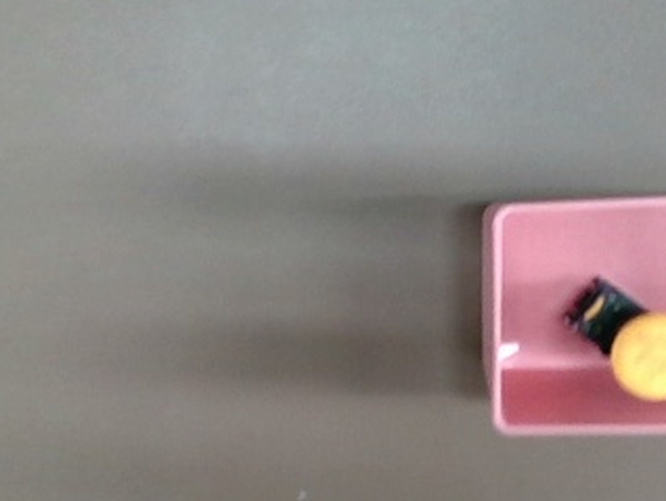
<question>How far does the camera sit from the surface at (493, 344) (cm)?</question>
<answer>40.4cm</answer>
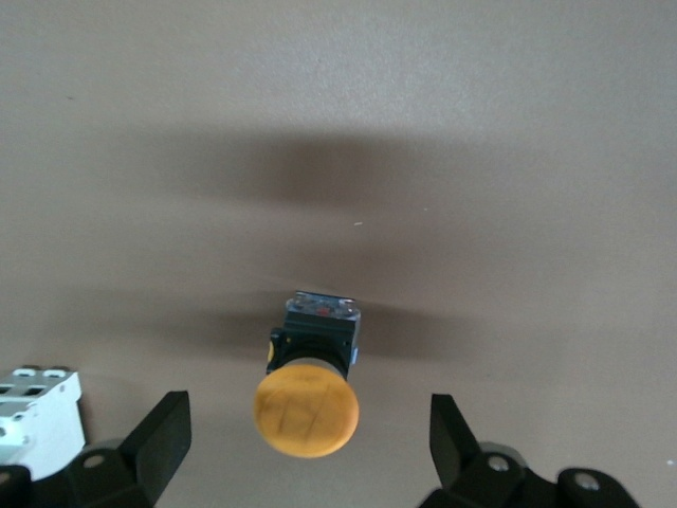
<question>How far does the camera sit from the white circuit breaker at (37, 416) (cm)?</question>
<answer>20.3cm</answer>
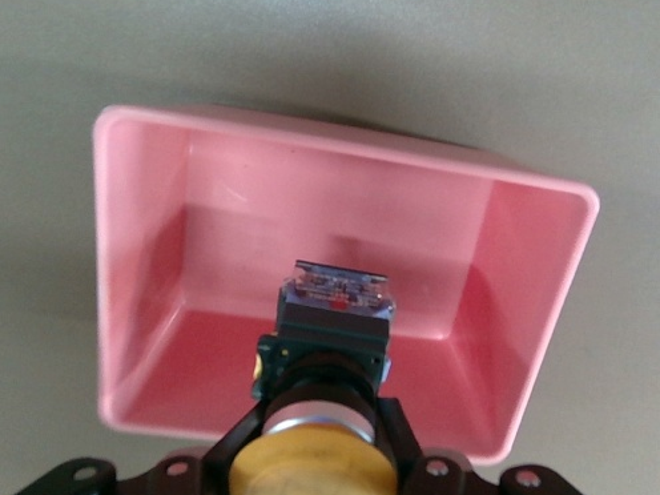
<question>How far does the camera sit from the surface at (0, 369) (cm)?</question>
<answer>25.5cm</answer>
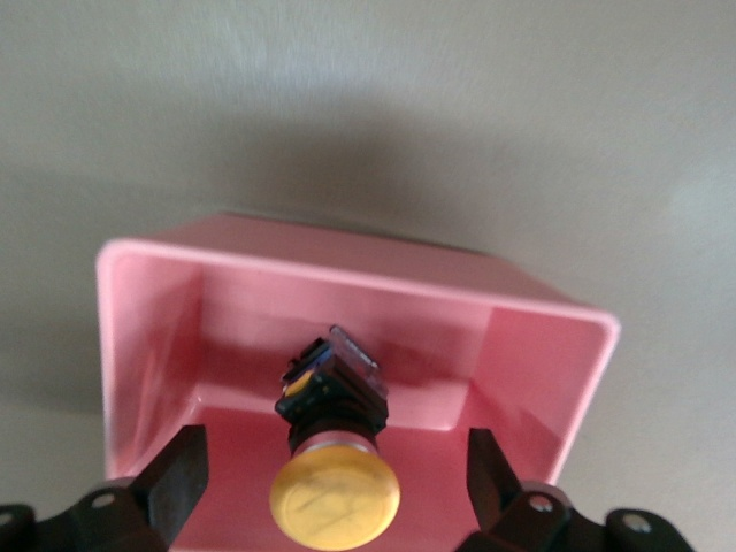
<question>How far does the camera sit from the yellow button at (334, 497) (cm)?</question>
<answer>12.8cm</answer>
